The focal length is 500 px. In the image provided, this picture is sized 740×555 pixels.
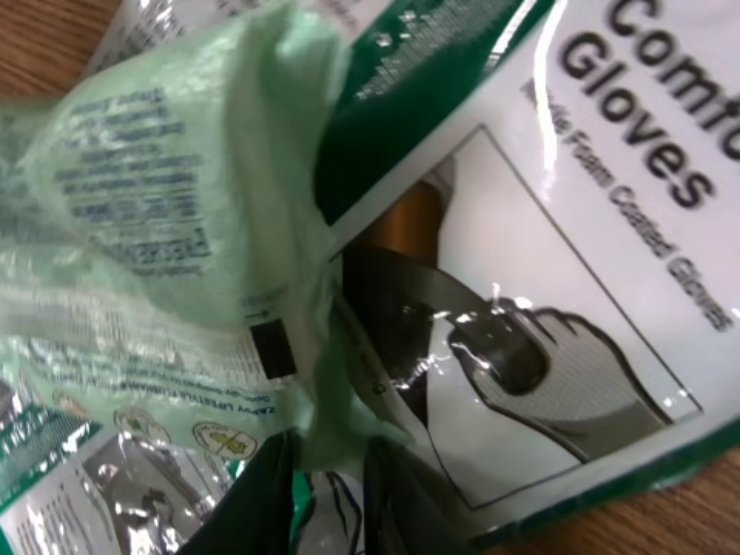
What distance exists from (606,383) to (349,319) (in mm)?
45

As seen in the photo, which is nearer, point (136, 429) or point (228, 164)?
point (228, 164)

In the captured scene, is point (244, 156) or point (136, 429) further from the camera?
point (136, 429)

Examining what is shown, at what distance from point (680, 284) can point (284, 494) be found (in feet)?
0.225

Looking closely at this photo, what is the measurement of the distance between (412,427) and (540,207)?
0.046 metres

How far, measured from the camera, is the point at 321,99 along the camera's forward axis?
80 mm

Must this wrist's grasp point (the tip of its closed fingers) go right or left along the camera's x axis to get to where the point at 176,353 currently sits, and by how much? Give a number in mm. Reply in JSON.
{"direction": "left", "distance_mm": 25}

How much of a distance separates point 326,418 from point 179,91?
0.060 m

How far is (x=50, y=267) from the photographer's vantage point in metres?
0.086

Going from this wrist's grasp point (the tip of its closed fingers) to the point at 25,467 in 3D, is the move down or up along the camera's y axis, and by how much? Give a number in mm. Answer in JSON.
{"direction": "down", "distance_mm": 26}

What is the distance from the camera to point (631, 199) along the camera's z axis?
0.076 m

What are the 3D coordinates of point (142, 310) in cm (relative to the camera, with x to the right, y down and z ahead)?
(-3.8, 0.6, 8.0)

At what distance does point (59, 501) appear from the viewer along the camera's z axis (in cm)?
14.2

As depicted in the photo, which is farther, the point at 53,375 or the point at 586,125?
the point at 53,375

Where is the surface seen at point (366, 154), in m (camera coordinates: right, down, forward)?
(-0.001, -0.022, 0.092)

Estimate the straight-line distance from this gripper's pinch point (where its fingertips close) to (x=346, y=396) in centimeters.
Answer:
1.2

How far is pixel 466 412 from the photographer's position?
9.1 cm

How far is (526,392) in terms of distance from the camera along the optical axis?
8.7 centimetres

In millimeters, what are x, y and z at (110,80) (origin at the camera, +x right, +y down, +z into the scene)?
(-39, -29, 71)

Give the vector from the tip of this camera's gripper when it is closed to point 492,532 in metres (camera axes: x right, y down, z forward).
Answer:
(0.031, 0.013, 0.001)

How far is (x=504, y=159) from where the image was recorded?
0.269ft

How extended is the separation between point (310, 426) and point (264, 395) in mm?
12

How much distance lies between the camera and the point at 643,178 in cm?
7.5

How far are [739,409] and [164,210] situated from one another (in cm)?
8.8

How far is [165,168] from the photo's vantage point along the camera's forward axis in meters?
0.067
